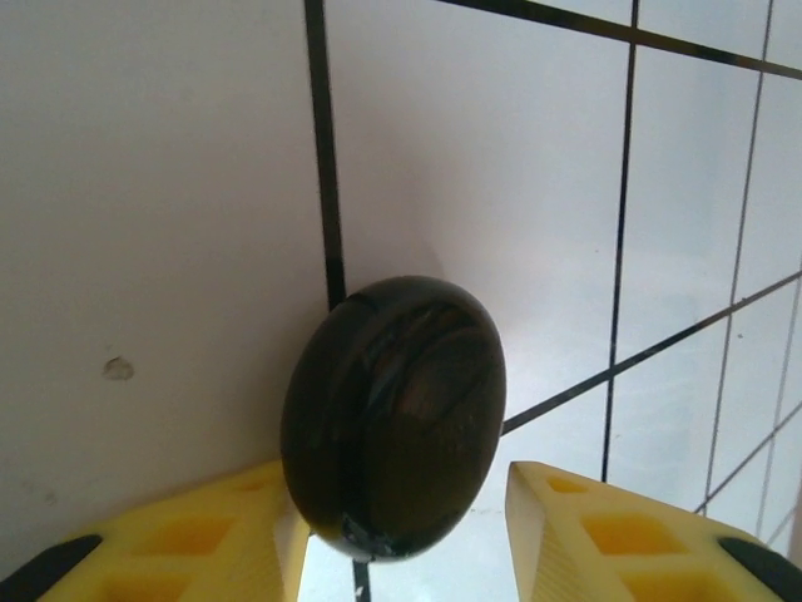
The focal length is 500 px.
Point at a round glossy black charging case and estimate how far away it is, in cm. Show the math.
Location: (395, 414)
Edge pixels: (347, 553), (438, 280)
Apparent size = √((438 − 347)² + (553 − 280)²) = 288 px
Real size ≈ 4.5 cm
Distance = focal length × real size ÷ apparent size = 500 × 4.5 ÷ 288 = 7.8 cm
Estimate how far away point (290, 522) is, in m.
0.081
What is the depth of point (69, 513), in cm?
7.1
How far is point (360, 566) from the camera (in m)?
0.108
